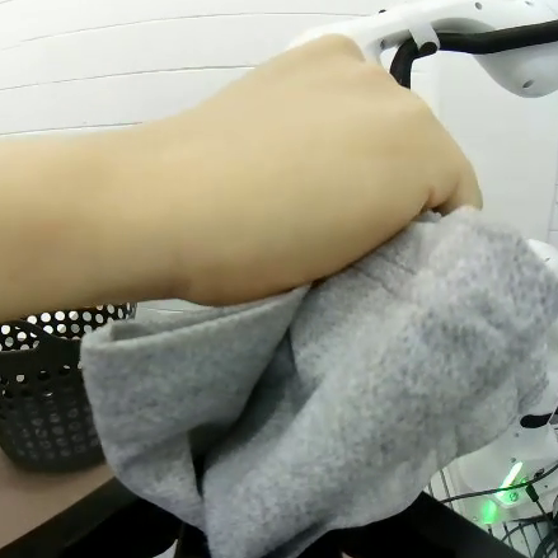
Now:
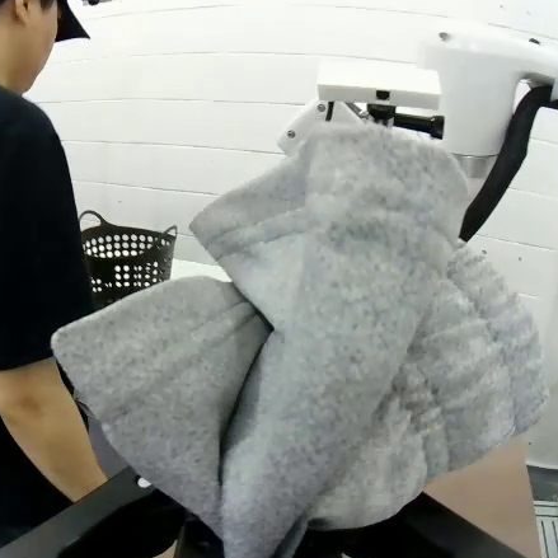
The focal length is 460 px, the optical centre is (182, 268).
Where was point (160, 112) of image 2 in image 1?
[4, 103]
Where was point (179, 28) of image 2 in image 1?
[15, 18]
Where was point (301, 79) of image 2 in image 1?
[134, 48]
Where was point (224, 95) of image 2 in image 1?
[61, 76]
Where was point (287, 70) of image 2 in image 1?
[119, 41]
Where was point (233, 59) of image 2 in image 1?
[66, 39]
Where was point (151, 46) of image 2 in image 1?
out of view
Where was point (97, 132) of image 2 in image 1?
out of view
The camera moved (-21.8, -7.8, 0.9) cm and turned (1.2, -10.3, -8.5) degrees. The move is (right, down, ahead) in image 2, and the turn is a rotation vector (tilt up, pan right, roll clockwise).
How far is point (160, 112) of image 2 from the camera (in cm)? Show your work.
In image 1: (4, 103)
Lens distortion: too large to triangulate
Estimated depth ≈ 181.7 cm
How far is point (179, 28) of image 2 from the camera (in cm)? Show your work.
In image 1: (15, 18)
Lens distortion: too large to triangulate
Estimated depth ≈ 168.8 cm
